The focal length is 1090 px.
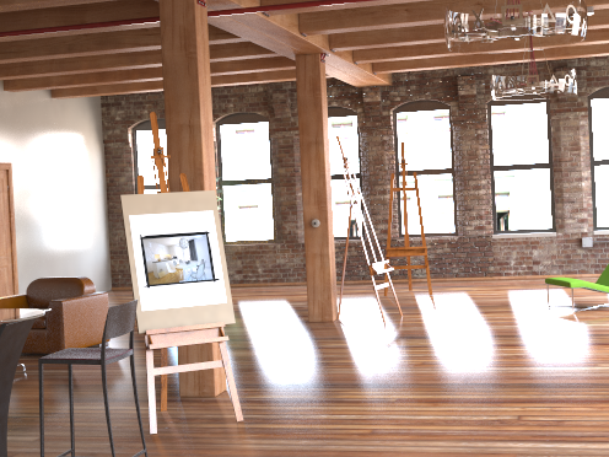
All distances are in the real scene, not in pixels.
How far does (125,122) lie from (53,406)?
1047cm

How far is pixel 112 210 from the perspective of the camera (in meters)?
18.3

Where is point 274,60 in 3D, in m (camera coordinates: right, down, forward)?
(-0.39, -2.17, 14.05)

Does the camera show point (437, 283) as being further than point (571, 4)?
Yes

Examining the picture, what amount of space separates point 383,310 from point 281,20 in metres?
4.51

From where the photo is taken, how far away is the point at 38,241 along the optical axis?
15822 mm

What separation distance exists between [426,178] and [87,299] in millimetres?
7586

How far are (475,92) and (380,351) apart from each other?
24.5 feet

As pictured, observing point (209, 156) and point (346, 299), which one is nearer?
point (209, 156)

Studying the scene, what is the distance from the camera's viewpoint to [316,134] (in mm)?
12476

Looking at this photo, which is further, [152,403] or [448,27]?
[152,403]

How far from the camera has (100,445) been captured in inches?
268

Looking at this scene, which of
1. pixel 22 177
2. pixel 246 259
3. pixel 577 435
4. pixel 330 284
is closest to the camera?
pixel 577 435

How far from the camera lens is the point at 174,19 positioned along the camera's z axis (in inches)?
322

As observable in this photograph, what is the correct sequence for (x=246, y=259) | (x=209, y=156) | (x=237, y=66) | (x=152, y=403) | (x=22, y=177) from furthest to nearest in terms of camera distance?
1. (x=246, y=259)
2. (x=22, y=177)
3. (x=237, y=66)
4. (x=209, y=156)
5. (x=152, y=403)

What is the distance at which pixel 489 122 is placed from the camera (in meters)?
16.9

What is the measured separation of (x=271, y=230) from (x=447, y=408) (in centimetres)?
1054

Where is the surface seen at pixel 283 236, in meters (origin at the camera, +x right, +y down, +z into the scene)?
(-0.35, 0.13, 17.64)

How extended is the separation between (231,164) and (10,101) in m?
4.13

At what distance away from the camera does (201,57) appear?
27.1ft

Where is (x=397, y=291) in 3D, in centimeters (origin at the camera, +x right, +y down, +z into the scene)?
(132, 90, 1568)

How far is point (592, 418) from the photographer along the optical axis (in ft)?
22.9

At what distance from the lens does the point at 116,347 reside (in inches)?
444
